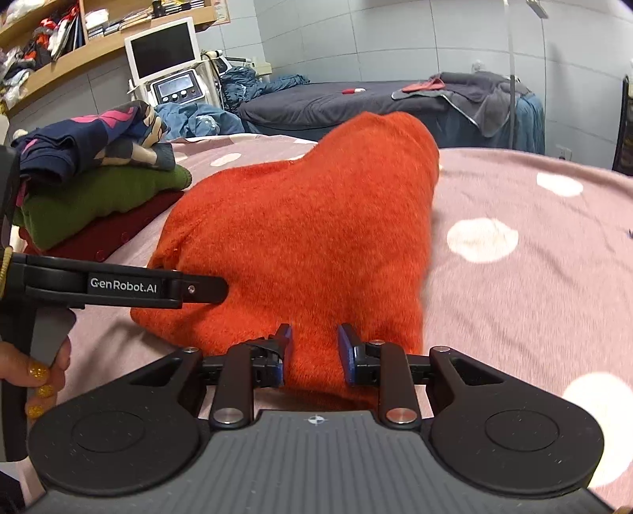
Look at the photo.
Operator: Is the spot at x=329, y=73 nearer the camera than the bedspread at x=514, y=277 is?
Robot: no
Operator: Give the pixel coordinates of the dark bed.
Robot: x=376, y=103
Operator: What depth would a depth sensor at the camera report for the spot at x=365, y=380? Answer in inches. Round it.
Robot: 4
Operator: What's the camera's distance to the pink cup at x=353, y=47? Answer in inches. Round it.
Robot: not found
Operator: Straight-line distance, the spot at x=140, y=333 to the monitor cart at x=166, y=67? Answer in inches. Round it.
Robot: 53
